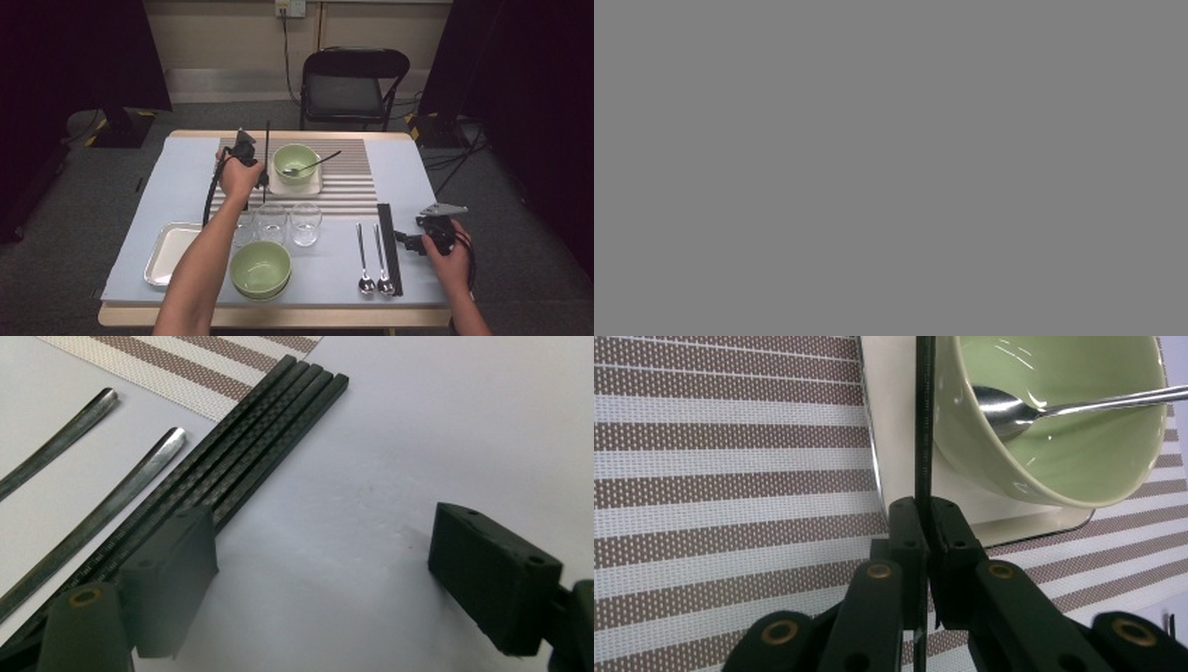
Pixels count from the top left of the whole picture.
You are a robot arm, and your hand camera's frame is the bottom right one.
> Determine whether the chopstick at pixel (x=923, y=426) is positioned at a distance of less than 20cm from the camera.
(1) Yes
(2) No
1
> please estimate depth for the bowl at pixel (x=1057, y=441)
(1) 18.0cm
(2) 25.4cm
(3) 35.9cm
1
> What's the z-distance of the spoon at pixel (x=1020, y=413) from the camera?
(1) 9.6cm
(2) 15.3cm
2
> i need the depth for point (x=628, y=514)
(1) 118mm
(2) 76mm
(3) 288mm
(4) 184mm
1
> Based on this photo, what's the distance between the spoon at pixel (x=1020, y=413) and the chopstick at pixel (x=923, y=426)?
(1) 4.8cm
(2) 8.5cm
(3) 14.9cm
2
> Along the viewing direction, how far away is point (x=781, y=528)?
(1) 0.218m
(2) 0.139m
2
